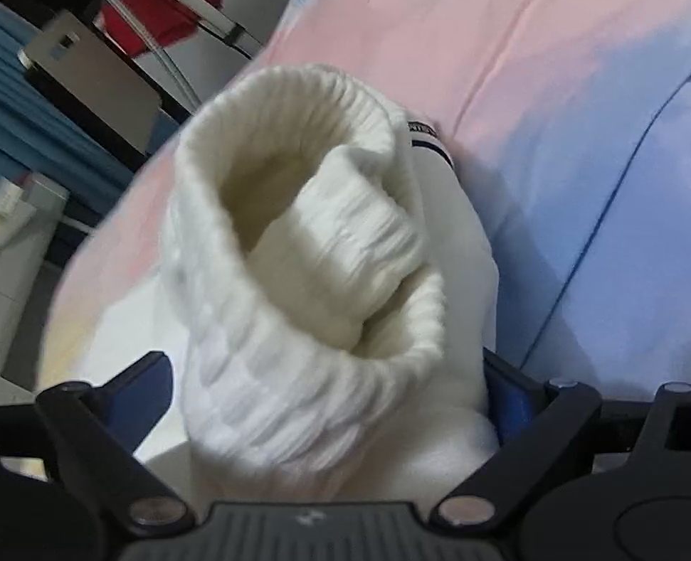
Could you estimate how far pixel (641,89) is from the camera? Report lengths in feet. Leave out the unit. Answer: 0.6
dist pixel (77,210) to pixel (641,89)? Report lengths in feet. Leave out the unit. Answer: 7.4
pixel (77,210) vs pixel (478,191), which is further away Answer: pixel (77,210)
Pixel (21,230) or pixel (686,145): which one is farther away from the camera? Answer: pixel (21,230)
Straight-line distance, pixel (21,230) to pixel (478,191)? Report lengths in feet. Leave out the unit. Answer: 6.2
